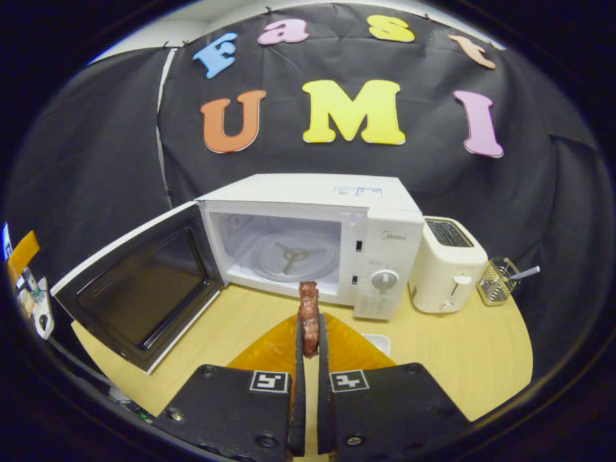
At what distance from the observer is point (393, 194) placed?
376 mm

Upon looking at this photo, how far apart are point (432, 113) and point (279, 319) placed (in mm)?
830

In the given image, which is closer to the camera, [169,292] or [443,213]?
[169,292]

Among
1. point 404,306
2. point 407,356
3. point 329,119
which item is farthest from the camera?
point 329,119

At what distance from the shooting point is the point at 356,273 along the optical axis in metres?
0.36

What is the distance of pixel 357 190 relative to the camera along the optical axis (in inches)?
16.15

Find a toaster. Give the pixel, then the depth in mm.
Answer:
[448, 264], 312 mm

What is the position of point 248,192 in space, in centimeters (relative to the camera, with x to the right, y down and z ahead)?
(-13.3, -9.8, 43.7)

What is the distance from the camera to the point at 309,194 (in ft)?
1.29

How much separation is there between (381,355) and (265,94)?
2.829ft

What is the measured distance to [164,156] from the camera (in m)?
0.76

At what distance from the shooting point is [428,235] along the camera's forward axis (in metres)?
0.40

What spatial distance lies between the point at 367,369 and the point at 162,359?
0.42 m

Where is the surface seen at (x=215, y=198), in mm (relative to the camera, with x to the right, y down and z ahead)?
(-194, -78, 396)

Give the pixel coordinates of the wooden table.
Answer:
(467, 359)

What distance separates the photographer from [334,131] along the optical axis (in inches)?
24.71

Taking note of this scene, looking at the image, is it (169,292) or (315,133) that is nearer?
(169,292)

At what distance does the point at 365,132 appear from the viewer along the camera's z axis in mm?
601

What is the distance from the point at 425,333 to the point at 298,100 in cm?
86.0
